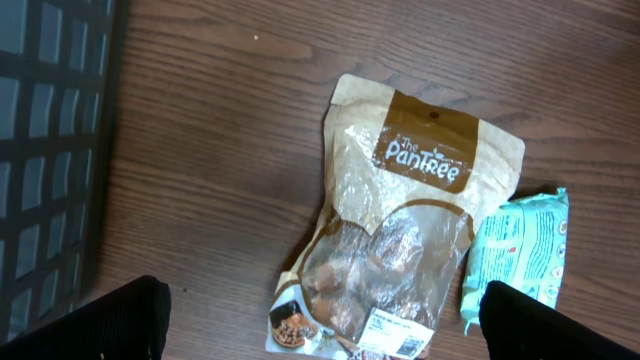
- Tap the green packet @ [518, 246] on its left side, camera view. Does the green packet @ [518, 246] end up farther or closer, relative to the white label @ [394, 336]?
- farther
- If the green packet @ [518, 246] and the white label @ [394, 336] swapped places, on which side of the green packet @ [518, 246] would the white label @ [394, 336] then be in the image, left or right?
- right
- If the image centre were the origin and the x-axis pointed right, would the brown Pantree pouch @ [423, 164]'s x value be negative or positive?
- positive
